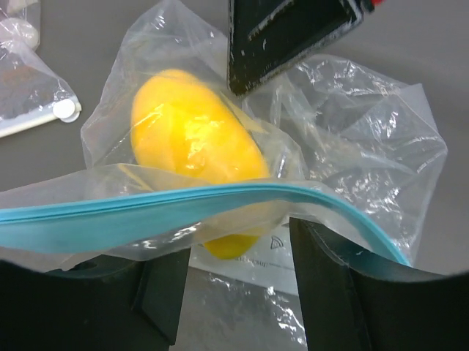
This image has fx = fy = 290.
Question: Quick one: left or right to back the gripper off from the yellow fake fruit at 186,133?
Options: right | left
Answer: right

Question: in the picture, is the yellow fake fruit at 186,133 down or up relative to the teal zip strip?
Options: up | down
Answer: up

Question: The teal zip strip is where the yellow fake fruit at 186,133 has to end up. Which way does it move, left or right?
Options: right | left
Answer: left

